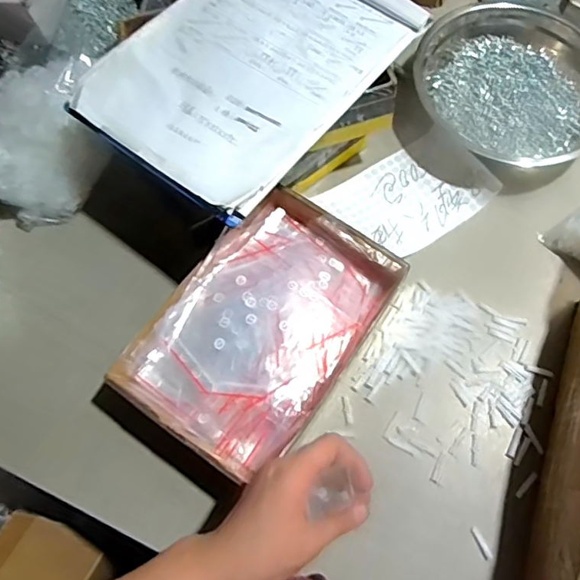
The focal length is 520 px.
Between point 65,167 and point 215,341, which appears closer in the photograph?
point 215,341

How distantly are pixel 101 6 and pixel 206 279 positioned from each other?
0.431 meters

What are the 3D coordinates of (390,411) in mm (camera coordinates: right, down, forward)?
(108, 123, 543)

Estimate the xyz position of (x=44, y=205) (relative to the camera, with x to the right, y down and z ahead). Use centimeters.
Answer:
(-26.5, -9.9, 62.8)

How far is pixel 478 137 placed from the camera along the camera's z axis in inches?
23.89

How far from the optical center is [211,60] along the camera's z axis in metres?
0.513

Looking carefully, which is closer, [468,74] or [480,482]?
[480,482]

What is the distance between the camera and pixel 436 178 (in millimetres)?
628

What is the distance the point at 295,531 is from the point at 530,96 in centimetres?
58.6

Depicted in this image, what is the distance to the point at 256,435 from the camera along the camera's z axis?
1.710 ft

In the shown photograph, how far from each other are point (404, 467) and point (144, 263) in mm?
368

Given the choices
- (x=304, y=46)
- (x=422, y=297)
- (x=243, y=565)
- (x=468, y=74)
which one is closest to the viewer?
(x=243, y=565)

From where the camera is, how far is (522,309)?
0.559m

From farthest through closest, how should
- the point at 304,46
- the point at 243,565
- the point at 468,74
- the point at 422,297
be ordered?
the point at 468,74 → the point at 422,297 → the point at 304,46 → the point at 243,565

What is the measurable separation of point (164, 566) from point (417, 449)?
9.82 inches

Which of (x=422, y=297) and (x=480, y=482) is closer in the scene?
(x=480, y=482)

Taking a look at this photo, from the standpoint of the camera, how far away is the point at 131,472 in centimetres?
56.5

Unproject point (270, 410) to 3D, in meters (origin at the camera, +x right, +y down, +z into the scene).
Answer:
(-0.013, 0.111, 0.517)

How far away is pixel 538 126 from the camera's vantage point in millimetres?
614

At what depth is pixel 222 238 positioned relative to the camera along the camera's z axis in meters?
0.543

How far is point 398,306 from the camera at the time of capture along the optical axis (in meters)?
0.574

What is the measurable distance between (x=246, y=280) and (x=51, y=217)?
25.4 cm

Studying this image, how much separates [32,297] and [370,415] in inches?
15.24
